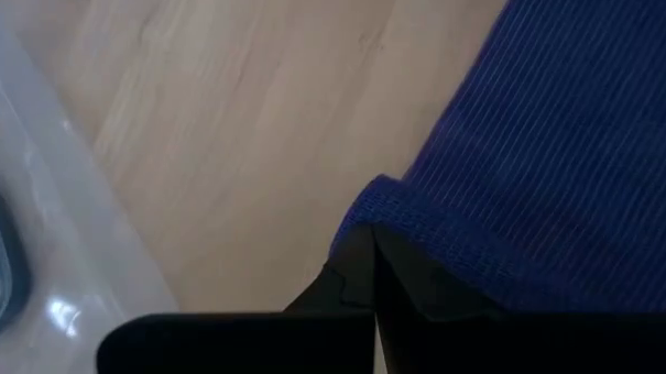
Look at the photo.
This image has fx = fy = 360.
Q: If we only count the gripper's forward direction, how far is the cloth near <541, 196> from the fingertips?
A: 1.2 centimetres
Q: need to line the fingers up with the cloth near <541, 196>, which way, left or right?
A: right
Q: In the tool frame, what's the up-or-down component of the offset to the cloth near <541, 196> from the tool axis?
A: up: 1.0 centimetres
